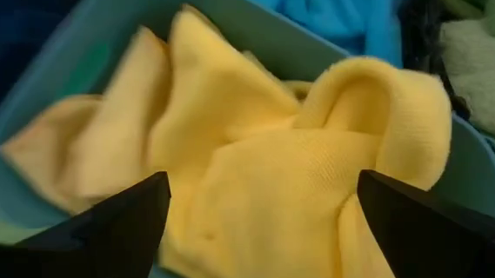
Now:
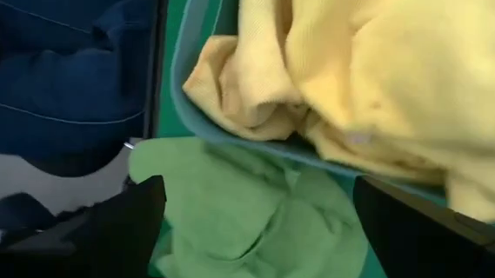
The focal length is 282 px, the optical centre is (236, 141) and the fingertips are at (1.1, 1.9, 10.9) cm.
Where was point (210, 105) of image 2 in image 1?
[37, 176]
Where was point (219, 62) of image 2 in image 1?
[73, 127]
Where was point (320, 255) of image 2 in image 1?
out of view
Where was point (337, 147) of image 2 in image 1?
[177, 257]
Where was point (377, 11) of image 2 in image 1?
[245, 136]
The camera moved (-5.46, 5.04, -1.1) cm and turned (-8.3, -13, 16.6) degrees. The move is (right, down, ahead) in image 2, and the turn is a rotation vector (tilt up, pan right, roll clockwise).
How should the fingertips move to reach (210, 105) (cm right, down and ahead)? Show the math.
Same point in image 1: (37, 176)
Lens distortion: small
With the camera's turn undone = (37, 176) rotated by (8.3, 13, -16.6) degrees = (133, 173)
Disparity in x = 133 − 210 = -77 px
Pixels from centre = 133 − 236 = -103 px
Depth = (focal length × move right − pixels from centre × move ahead) ÷ disparity = (282 × (-5.46) − (-103) × (-1.1)) ÷ (-77) = (-1539.72 − 113.3) ÷ (-77) = -1653.02 ÷ (-77) = 21.5 cm
Right of the camera = (x − centre x) × depth ÷ focal length = (210 − 236) × 21.5 ÷ 282 = -2.0 cm
Down from the camera = (y − centre y) × depth ÷ focal length = (105 − 141) × 21.5 ÷ 282 = -2.7 cm
From the fingertips = (right, down, depth) − fingertips = (-2.0, -2.7, 21.5) − (1.1, 1.9, 10.9) = (-3.1, -4.6, 10.6) cm
Would the fingertips close on that exact spot? no
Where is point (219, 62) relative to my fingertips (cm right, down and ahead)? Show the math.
Same point in image 1: (73, 127)
Lens distortion: small
With the camera's turn undone = (73, 127) rotated by (8.3, 13, -16.6) degrees = (145, 124)
Disparity in x = 145 − 219 = -74 px
Pixels from centre = 145 − 236 = -91 px
Depth = (focal length × move right − pixels from centre × move ahead) ÷ disparity = (282 × (-5.46) − (-91) × (-1.1)) ÷ (-74) = (-1539.72 − 100.1) ÷ (-74) = -1639.82 ÷ (-74) = 22.2 cm
Right of the camera = (x − centre x) × depth ÷ focal length = (219 − 236) × 22.2 ÷ 282 = -1.3 cm
Down from the camera = (y − centre y) × depth ÷ focal length = (62 − 141) × 22.2 ÷ 282 = -6.2 cm
From the fingertips = (right, down, depth) − fingertips = (-1.3, -6.2, 22.2) − (1.1, 1.9, 10.9) = (-2.4, -8.1, 11.3) cm
Would the fingertips close on that exact spot? no
